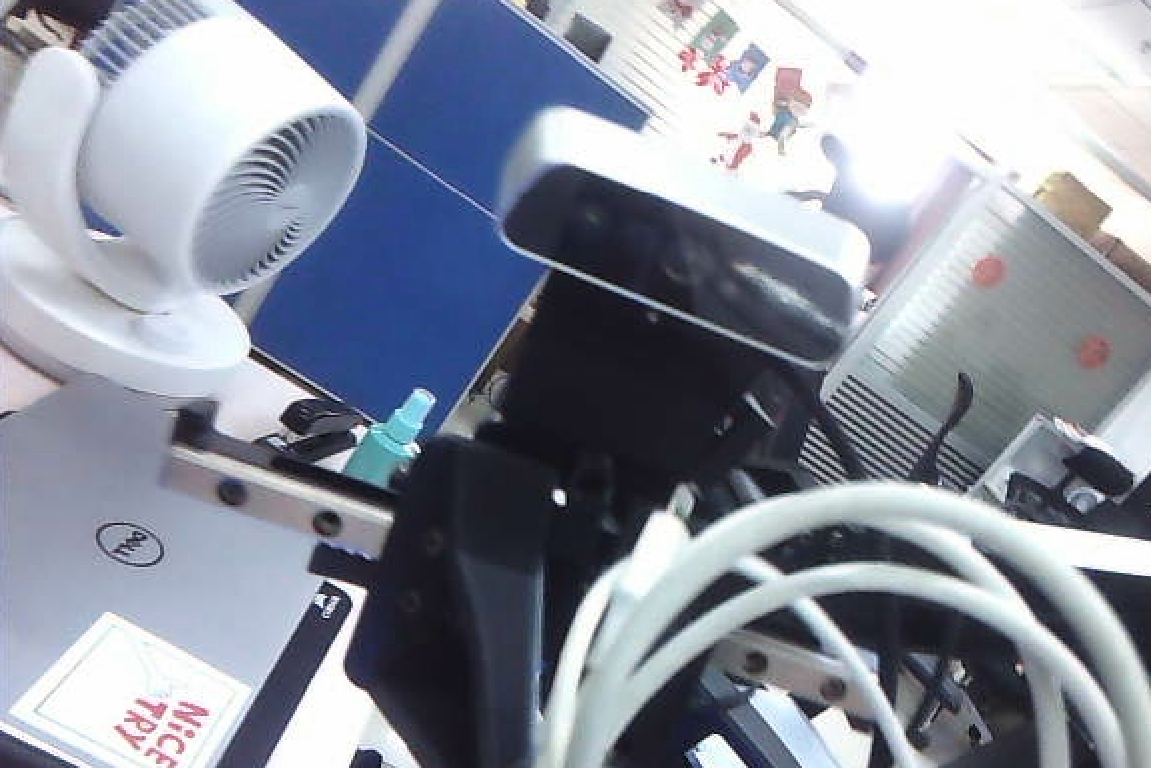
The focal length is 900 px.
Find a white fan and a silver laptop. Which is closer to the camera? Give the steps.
White fan: at (202, 140), depth ~ 63.9 cm
Silver laptop: at (148, 601), depth ~ 54.3 cm
Compare the depths: 54.3 < 63.9
Closer to the camera: silver laptop
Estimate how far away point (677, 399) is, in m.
0.206
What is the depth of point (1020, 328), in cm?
513.8
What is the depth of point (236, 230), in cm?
72.5
